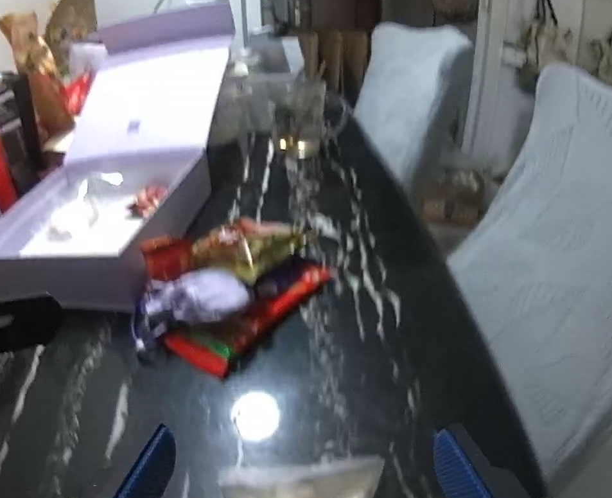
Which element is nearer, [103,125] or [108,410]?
[108,410]

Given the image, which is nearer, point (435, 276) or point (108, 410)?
point (108, 410)

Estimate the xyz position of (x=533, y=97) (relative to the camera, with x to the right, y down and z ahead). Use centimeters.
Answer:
(123.0, -88.8, 182.0)

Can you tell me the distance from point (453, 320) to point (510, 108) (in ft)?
6.721

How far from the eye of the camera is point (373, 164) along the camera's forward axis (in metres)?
0.561

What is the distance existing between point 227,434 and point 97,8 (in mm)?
1298

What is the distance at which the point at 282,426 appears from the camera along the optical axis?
0.224m

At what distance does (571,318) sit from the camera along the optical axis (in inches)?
16.05

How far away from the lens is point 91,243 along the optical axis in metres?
0.400

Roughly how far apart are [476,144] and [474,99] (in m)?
0.258

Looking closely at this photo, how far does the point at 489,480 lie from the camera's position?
0.240 ft

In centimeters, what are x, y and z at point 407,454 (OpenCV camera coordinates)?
(6.1, 11.9, 20.5)

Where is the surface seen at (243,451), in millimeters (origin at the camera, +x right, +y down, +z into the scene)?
(-38, 118, 209)

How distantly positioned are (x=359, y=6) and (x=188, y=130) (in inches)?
149.38

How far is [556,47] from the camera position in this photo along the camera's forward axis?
5.233 ft

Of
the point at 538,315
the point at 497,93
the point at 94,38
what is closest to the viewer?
the point at 538,315

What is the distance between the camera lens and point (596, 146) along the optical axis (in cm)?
42.6

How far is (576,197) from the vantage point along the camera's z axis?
44.7 centimetres

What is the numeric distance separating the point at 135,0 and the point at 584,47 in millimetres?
2193

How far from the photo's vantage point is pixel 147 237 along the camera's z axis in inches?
12.94

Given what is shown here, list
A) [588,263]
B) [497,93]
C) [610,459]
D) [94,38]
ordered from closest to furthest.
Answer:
[588,263], [94,38], [610,459], [497,93]

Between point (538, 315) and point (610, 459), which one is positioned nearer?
point (538, 315)

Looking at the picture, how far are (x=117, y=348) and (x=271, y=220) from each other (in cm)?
21.5
